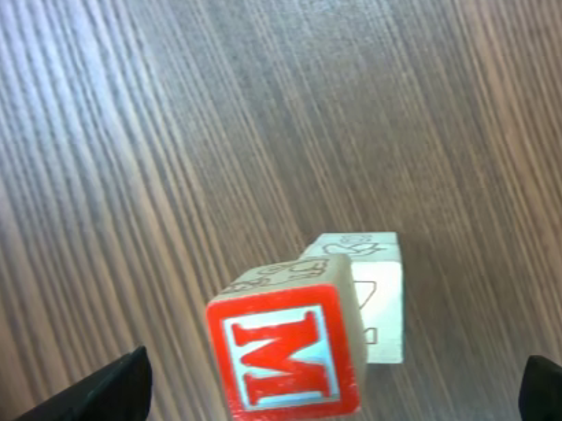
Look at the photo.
<question>In the image seen by the wrist camera, must the arm shift upward or downward to aim at the cube at <287, 331>?</question>
<answer>Should be up.</answer>
